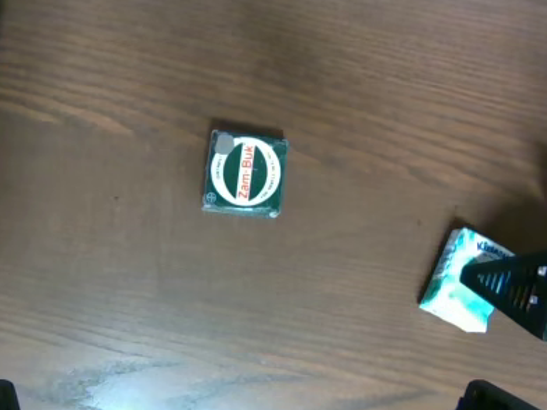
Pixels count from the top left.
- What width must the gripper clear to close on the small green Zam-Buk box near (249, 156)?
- About 0.061 m, judging by the image.
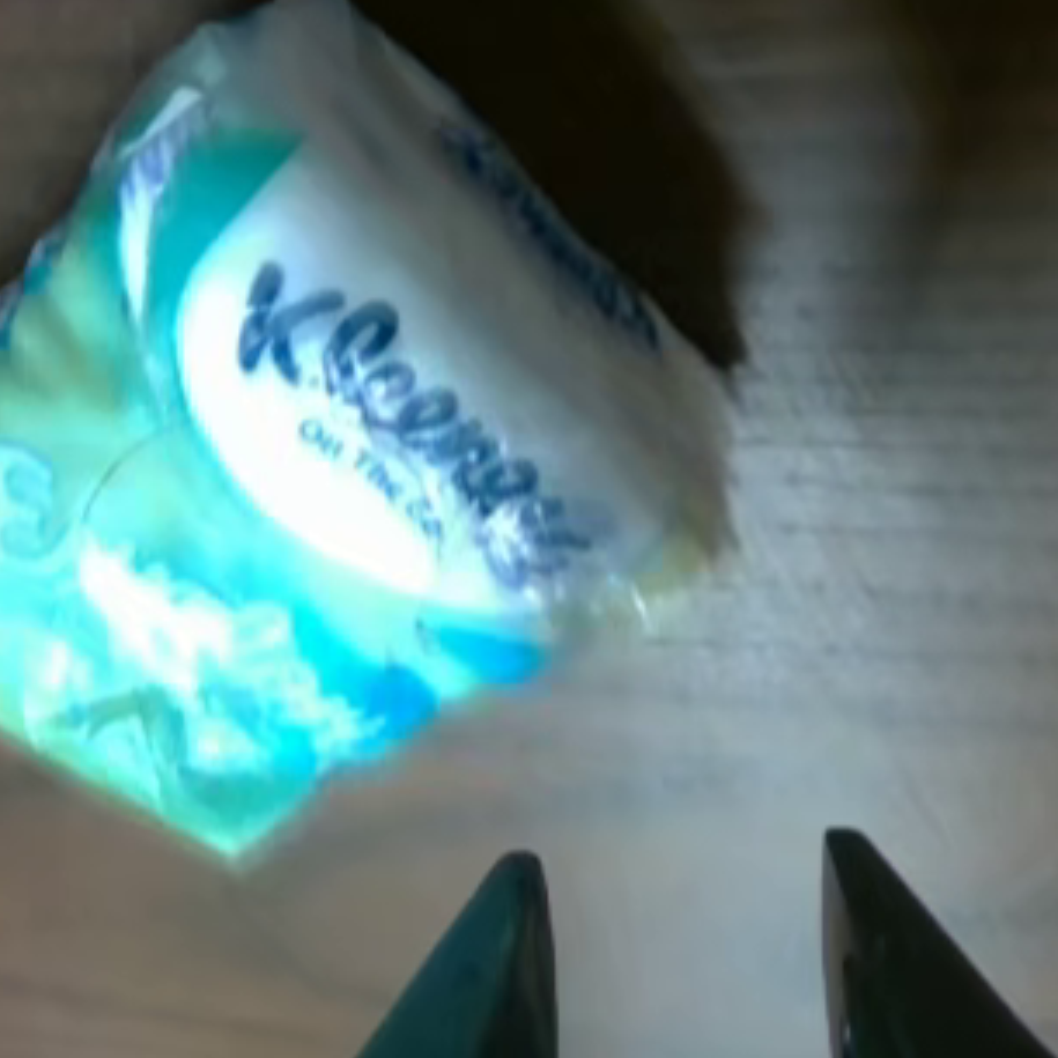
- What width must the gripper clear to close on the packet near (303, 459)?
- About 0.045 m, judging by the image.
